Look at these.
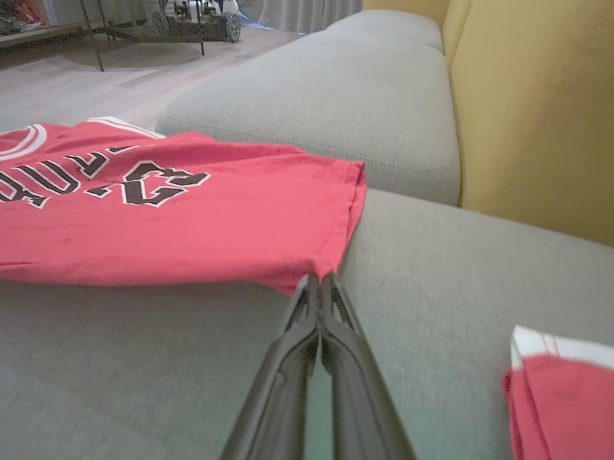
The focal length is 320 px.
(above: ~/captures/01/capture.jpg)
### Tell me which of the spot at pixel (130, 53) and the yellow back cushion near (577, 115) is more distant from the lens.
Farther: the spot at pixel (130, 53)

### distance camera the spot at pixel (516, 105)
The camera is 395 millimetres from the spot at pixel (516, 105).

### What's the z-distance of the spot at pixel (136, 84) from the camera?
I'd estimate 1694 millimetres.

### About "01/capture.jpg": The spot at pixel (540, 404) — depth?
Roughly 135 millimetres.

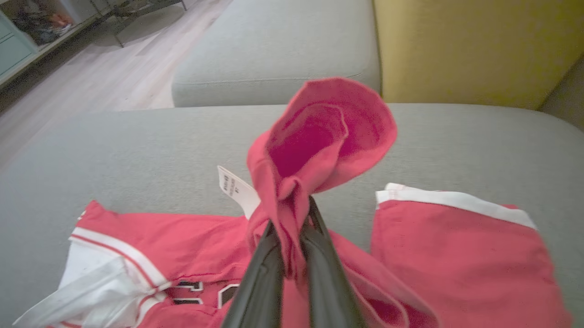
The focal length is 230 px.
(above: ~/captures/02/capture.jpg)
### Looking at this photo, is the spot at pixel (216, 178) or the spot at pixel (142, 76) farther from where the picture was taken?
The farther one is the spot at pixel (142, 76).

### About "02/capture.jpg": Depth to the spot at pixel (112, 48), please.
I'd estimate 1802 millimetres.

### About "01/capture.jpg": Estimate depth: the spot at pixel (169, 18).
Depth: 2378 millimetres.

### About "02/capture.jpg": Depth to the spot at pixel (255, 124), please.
It's roughly 385 millimetres from the lens.

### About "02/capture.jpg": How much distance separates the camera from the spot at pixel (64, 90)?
It's about 1493 millimetres away.

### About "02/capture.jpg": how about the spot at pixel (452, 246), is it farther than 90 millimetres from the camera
Yes.

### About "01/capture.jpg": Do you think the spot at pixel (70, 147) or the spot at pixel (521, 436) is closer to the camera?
The spot at pixel (521, 436) is closest.

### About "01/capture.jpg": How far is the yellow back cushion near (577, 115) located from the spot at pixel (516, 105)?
roughly 72 millimetres

